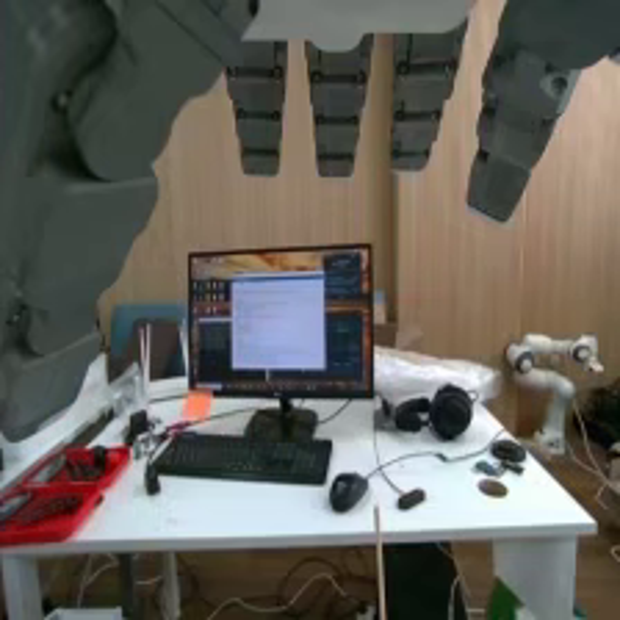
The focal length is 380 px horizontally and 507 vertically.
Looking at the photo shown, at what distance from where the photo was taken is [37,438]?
1.014 meters

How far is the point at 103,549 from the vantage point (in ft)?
2.348

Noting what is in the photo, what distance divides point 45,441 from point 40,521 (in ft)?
1.152

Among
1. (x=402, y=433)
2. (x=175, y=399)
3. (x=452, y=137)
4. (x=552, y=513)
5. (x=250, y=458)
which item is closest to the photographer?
(x=552, y=513)

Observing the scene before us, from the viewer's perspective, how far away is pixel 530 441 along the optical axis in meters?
2.475

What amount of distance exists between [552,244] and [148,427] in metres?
2.531

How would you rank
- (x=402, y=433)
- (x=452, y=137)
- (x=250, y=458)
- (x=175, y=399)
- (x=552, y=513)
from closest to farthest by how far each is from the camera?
(x=552, y=513) < (x=250, y=458) < (x=402, y=433) < (x=175, y=399) < (x=452, y=137)

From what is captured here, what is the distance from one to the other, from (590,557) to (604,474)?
71.2cm

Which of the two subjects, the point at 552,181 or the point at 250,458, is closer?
the point at 250,458

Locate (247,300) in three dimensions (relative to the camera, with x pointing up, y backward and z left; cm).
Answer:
(1.8, -107.7, 18.8)

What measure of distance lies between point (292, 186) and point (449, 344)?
1311 mm

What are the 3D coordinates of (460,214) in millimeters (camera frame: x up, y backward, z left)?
(453, -2414, -937)

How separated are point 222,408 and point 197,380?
0.160m

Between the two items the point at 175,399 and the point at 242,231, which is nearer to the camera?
the point at 175,399

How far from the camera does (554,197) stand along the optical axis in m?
2.442

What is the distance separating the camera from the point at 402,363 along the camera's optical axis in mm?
1088

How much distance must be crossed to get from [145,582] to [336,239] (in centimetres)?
180.6

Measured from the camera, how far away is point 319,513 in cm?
75.9

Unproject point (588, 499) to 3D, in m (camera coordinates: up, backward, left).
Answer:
(-0.773, -2.018, -1.472)

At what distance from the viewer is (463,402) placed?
3.242ft

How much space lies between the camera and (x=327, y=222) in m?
2.580

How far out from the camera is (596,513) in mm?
1943

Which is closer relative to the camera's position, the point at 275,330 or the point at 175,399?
the point at 275,330
